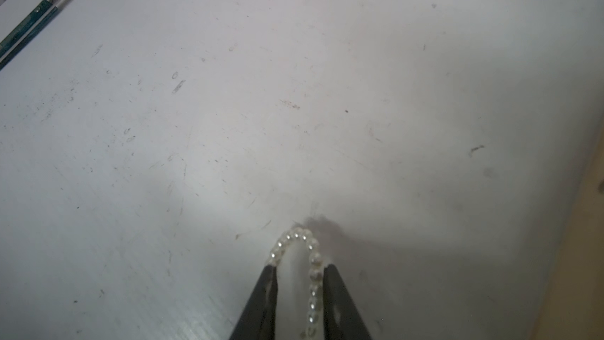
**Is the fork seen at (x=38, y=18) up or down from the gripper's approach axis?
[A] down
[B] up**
[B]

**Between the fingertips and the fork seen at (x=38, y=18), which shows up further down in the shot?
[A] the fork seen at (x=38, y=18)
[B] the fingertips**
[B]

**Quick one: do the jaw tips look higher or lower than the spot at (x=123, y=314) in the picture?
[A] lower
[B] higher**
[B]

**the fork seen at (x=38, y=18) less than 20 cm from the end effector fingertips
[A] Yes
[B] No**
[B]

